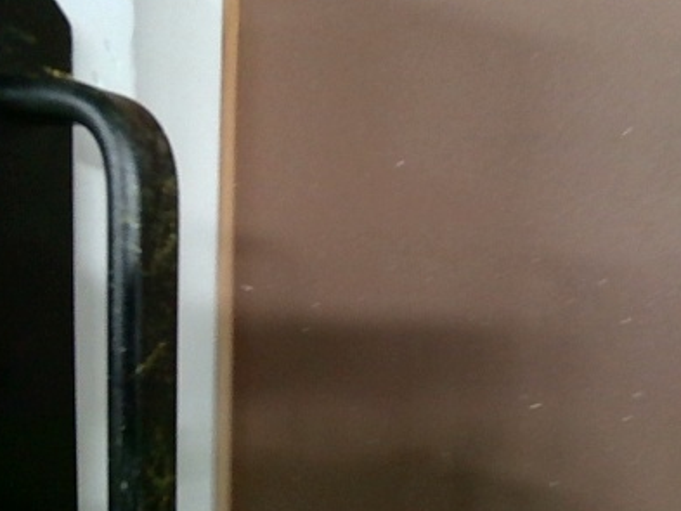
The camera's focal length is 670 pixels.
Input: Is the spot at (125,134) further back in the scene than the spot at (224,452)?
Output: no
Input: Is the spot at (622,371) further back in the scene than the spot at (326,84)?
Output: no
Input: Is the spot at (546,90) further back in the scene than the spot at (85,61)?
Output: yes
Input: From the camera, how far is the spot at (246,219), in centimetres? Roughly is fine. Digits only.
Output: 29
